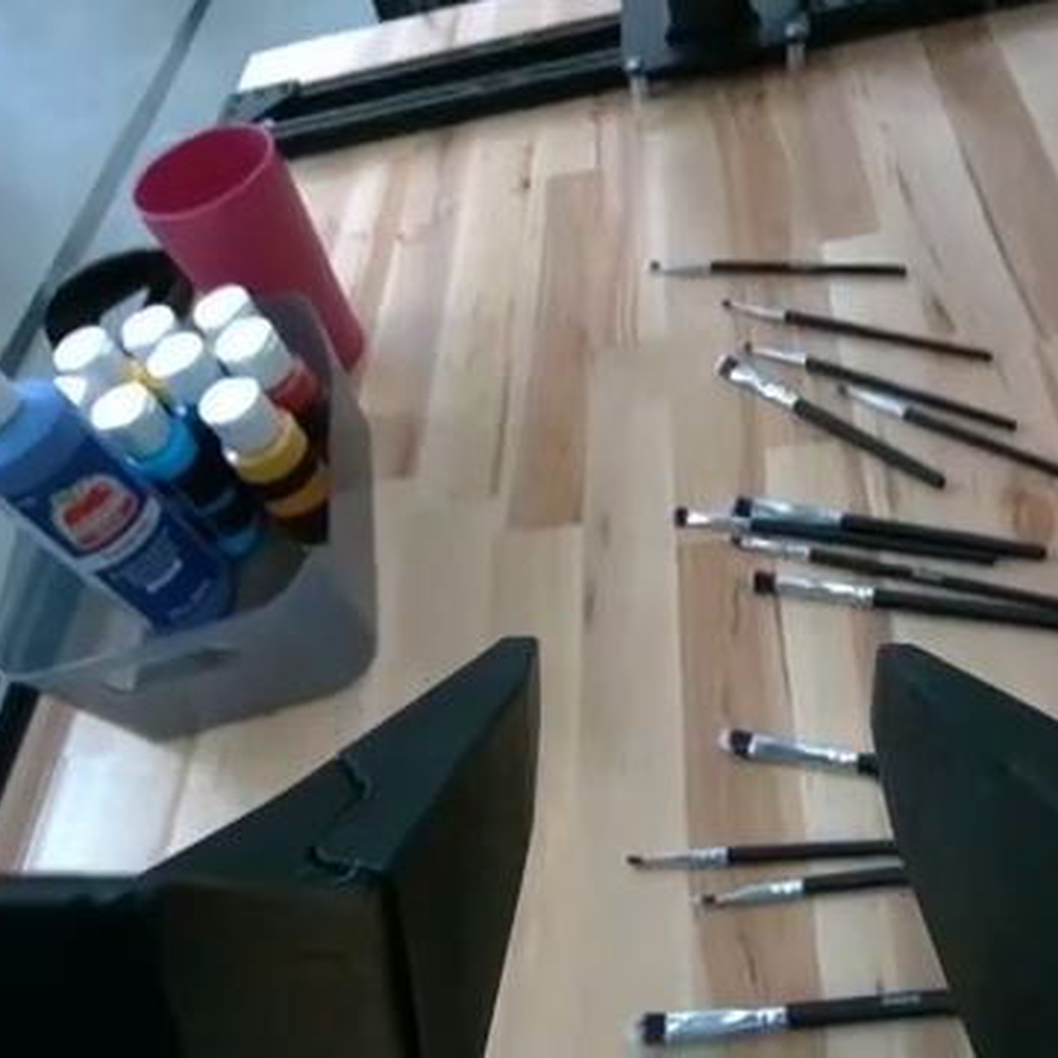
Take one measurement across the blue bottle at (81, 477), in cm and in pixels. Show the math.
Real size: about 4.4 cm
Edge pixels: (31, 528), (110, 449)
Size in pixels = sqrt((110 - 31)^2 + (528 - 449)^2) = 112 px
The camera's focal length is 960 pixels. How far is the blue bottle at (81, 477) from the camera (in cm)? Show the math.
Distance = focal length * real size / size in pixels = 960 * 4.4 / 112 = 37.7 cm
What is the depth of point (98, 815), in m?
0.421
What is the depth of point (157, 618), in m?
0.444
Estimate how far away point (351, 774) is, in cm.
7.2
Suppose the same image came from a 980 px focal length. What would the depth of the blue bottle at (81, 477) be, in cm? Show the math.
Distance = focal length * real size / size in pixels = 980 * 4.4 / 112 = 38.5 cm
